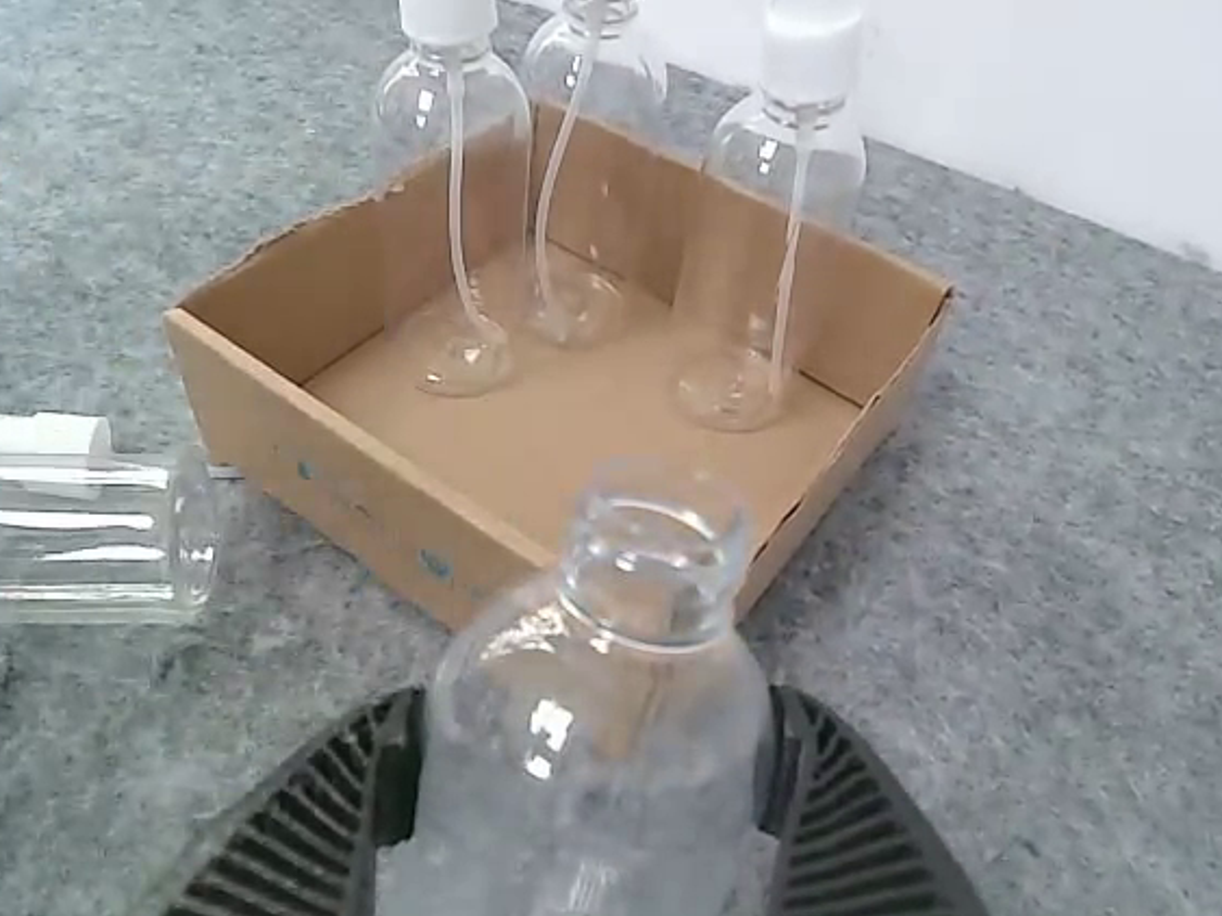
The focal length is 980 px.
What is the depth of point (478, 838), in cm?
12.2
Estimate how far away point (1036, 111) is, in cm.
39.3
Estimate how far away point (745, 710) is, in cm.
11.9
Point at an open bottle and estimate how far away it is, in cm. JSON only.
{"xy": [591, 647], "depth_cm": 11.9}
